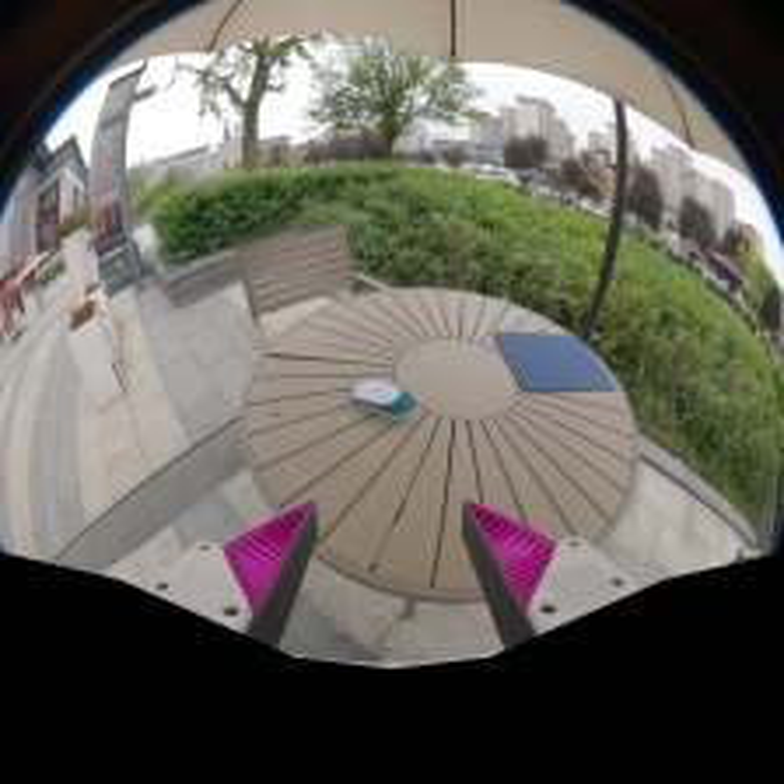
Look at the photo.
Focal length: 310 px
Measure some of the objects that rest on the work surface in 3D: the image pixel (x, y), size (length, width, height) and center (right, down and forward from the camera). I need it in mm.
white and teal mouse: [390, 400], [102, 46, 30], [-14, 13, 489] mm

